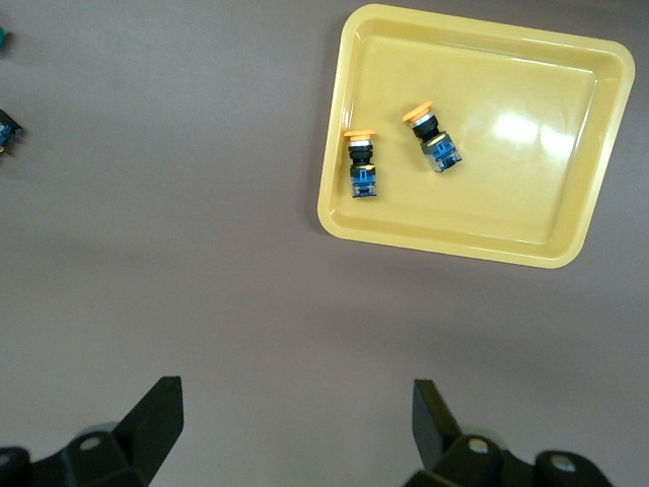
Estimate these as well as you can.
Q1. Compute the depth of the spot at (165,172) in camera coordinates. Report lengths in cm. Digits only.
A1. 49.6

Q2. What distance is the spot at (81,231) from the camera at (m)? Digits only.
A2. 0.515

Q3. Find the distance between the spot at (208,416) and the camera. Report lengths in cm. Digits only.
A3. 57.1

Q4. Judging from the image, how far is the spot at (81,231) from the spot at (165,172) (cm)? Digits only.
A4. 14.2

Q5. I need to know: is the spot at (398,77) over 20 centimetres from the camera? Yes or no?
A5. Yes

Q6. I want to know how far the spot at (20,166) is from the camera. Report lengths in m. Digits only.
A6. 0.497

